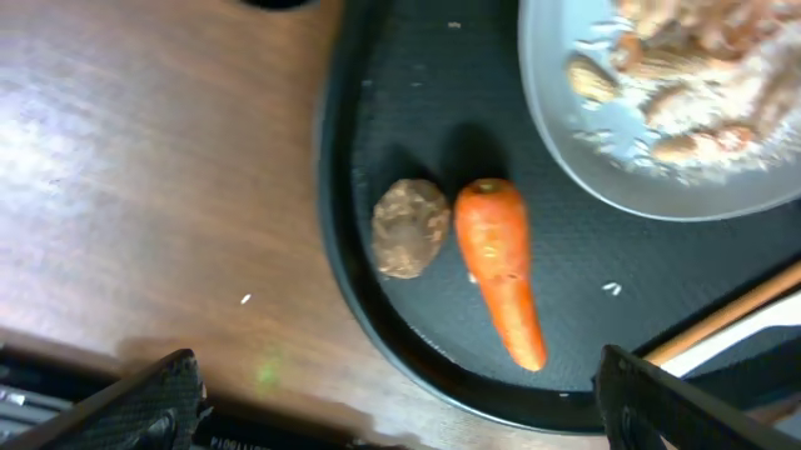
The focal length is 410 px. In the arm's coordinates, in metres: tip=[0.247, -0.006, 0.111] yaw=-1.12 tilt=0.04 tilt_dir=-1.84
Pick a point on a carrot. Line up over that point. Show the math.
Carrot: pixel (502, 270)
Where the gripper would land: (393, 192)
Gap right in the picture ~ 0.052 m
Gap up in the picture ~ -0.033 m
Picture right, in the arm's axes = (cos(yaw), sin(yaw)) = (cos(-1.12), sin(-1.12)) = (0.436, -0.900)
Picture up, in the arm's axes = (-sin(yaw), cos(yaw)) = (0.900, 0.436)
Move = gap right * picture right + gap up * picture up = 0.052 * (0.436, -0.900) + (-0.033) * (0.900, 0.436) = (-0.007, -0.061) m
Target = tip + move = (0.247, -0.006) + (-0.007, -0.061) = (0.240, -0.067) m
Distance to move = sqrt((-0.007)**2 + (-0.061)**2) = 0.061 m
Lined up to begin with (within 0.02 m)? 0.061 >= 0.02, so no
